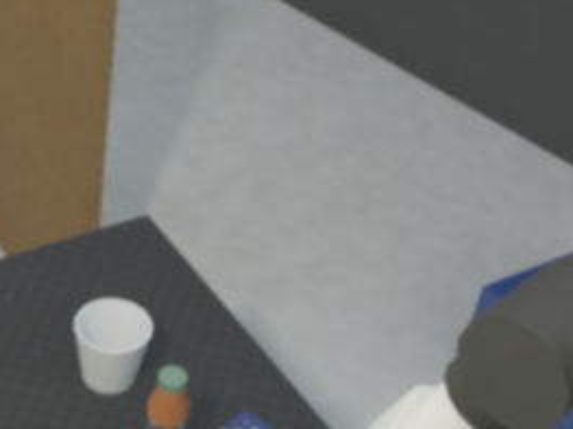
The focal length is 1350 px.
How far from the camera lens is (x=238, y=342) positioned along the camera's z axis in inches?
66.44

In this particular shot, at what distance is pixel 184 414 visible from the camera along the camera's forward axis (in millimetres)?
1449

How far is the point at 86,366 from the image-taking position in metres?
1.567

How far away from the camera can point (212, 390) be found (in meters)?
1.617

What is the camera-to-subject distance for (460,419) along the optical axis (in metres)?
0.900

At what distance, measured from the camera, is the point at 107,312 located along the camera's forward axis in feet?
5.245
